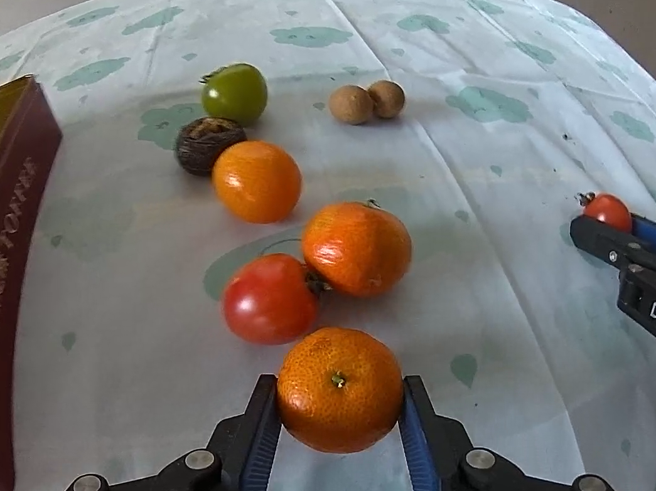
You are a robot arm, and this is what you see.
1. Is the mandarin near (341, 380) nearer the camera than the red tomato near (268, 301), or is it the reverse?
The mandarin
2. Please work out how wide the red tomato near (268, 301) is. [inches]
1.2 in
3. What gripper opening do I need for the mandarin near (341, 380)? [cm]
3.5 cm
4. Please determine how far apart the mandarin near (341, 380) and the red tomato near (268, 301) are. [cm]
3.9 cm
